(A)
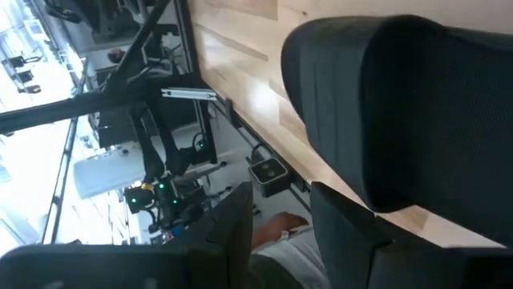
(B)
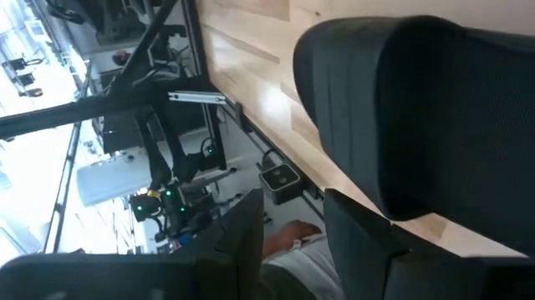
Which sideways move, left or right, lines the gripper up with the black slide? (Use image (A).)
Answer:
right
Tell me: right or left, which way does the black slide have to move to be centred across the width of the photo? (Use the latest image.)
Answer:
left
